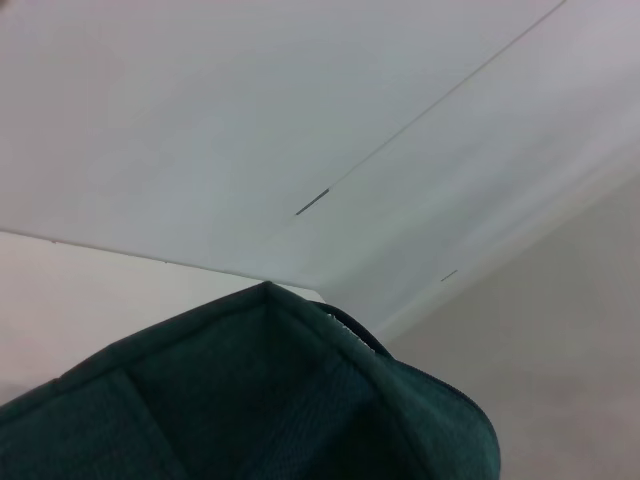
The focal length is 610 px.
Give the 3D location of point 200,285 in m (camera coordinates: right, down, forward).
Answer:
(-0.110, 0.042, 0.594)

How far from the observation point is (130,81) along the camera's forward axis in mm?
348

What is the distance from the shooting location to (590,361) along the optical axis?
1.548 metres

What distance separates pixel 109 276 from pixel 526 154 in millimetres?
622

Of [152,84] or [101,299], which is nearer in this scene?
[152,84]

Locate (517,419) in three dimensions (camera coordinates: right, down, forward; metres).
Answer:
(0.528, 0.458, 1.589)

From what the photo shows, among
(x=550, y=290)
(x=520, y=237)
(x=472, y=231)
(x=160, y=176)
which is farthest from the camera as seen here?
(x=550, y=290)

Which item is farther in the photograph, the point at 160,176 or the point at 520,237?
the point at 520,237

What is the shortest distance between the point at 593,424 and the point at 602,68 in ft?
3.607

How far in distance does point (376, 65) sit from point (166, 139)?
17.2 cm

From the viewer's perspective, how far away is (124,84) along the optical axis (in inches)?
13.71

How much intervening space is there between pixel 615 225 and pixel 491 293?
1.140 feet

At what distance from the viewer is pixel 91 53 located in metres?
0.318

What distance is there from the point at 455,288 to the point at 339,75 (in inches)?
45.13

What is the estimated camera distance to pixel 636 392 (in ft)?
4.973

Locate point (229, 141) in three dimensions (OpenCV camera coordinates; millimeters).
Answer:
(-62, -75, 449)

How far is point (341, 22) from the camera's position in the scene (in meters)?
0.404

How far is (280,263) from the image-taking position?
0.719m

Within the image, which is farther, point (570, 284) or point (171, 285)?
point (570, 284)

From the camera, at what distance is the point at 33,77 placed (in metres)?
0.311

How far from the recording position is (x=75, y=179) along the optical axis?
1.298 feet

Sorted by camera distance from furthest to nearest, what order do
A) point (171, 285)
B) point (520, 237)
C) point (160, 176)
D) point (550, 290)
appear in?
point (550, 290)
point (520, 237)
point (171, 285)
point (160, 176)

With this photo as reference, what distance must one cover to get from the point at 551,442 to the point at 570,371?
0.187 metres
